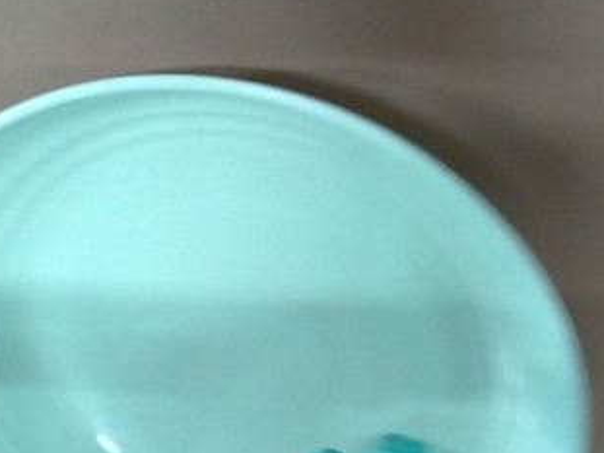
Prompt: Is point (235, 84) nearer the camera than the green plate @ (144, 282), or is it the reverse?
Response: point (235, 84)

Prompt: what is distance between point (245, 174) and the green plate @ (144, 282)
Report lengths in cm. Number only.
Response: 4.7

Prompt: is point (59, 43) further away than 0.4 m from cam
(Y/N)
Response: N

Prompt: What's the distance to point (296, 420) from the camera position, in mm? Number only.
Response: 231

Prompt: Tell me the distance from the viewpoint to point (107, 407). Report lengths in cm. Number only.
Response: 24.2

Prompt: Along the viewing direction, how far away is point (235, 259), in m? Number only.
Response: 0.211

